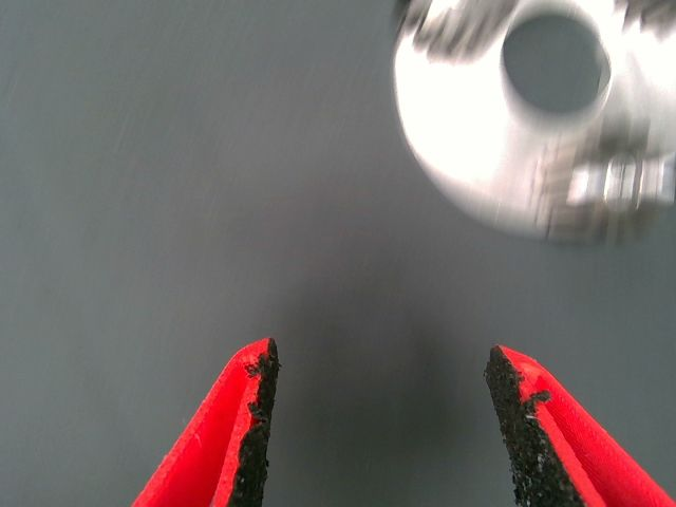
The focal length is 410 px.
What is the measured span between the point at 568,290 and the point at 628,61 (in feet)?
0.33

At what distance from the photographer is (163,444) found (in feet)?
0.55

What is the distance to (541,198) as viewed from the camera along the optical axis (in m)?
0.17

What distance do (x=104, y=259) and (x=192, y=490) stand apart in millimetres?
130

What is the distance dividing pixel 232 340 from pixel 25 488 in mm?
103

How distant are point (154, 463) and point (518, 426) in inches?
6.00

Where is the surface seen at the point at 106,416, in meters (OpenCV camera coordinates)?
(-0.098, 0.065, 0.166)

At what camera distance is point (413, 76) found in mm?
165

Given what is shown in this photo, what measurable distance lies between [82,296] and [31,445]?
6.5cm

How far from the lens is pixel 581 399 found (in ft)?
0.60

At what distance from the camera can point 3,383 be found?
0.16 meters

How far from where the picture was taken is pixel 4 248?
0.16m

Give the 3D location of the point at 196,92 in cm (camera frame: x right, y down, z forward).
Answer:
(-5.9, -6.6, 16.3)

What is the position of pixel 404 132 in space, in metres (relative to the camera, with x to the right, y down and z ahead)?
(0.024, -0.052, 0.169)

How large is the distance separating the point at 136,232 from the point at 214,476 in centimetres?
12.5

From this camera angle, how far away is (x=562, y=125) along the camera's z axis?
0.17 m

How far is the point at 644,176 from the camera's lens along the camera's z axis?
0.573 feet

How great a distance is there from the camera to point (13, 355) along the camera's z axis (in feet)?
0.54
